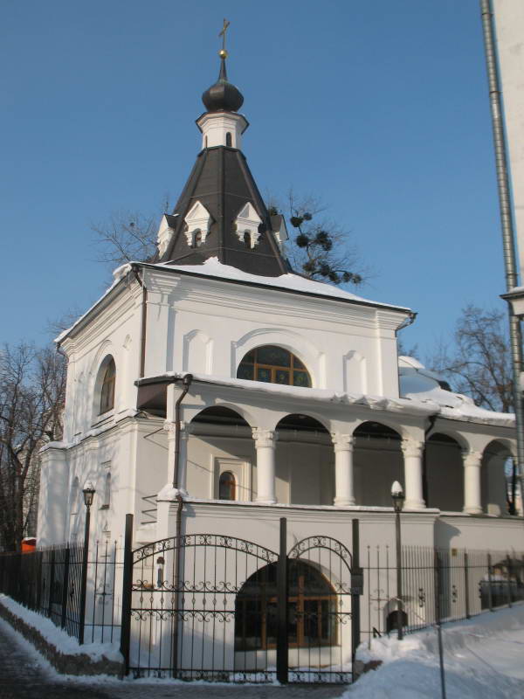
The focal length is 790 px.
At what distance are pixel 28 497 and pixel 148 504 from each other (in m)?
26.1

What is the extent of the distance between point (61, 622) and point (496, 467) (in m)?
15.4

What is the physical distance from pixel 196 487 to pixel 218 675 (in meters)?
7.41

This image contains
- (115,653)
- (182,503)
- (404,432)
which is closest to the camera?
(115,653)

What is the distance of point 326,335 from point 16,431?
1722 cm

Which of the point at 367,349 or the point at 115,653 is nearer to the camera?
the point at 115,653

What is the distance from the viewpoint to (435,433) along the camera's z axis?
20.6 m

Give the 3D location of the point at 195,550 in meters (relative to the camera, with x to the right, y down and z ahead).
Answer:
(-1.13, 3.40, 13.41)

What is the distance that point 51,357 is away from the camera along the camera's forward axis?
34500mm

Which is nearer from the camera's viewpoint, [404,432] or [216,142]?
[404,432]

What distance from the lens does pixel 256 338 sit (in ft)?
64.7

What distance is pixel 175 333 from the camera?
18.8 metres

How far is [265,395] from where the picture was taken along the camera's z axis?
1650 centimetres

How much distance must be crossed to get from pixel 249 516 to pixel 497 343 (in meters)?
19.4

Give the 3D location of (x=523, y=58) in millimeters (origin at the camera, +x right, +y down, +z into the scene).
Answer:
(2766, -3080, 8398)

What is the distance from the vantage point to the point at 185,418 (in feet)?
51.6

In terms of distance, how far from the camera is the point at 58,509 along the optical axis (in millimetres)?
22594

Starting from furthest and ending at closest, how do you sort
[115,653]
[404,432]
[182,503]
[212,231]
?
[212,231]
[404,432]
[182,503]
[115,653]

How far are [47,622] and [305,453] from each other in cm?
776

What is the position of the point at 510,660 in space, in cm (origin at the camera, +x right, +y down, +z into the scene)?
(321, 402, 1027)

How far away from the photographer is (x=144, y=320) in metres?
18.4

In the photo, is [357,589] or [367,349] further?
[367,349]

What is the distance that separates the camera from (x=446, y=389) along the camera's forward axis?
2547cm
